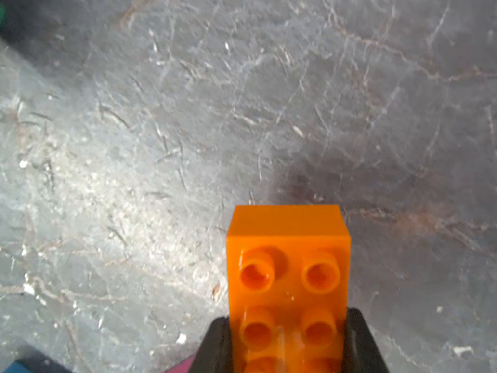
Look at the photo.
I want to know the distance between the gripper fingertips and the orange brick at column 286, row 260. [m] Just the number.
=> 0.030
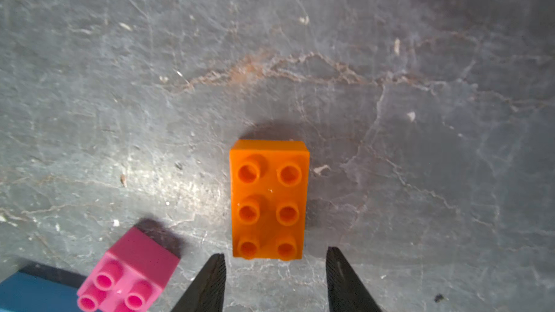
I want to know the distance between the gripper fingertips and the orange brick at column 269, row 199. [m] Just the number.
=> 0.035
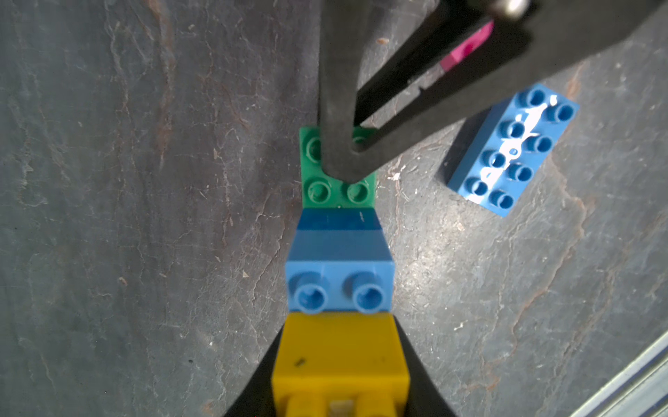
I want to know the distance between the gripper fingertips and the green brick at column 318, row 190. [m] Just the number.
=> 0.056
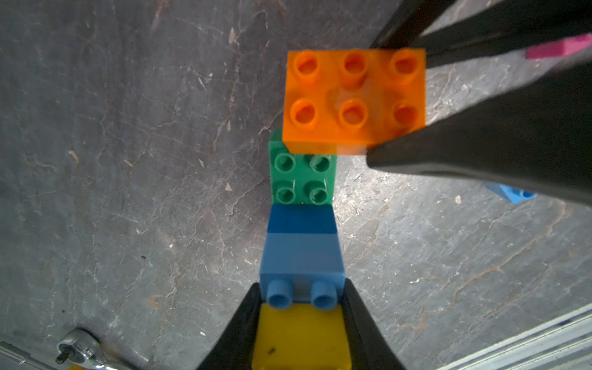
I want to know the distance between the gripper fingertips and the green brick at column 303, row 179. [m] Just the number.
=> 0.051
